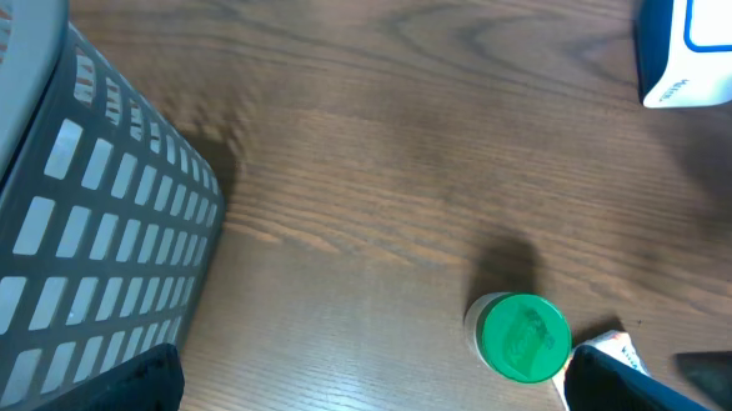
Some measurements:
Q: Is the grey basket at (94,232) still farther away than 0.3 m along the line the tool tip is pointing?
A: no
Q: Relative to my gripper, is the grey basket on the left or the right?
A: left
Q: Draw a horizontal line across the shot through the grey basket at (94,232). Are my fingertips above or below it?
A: below
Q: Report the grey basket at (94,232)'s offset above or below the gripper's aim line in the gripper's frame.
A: down by 0.024 m
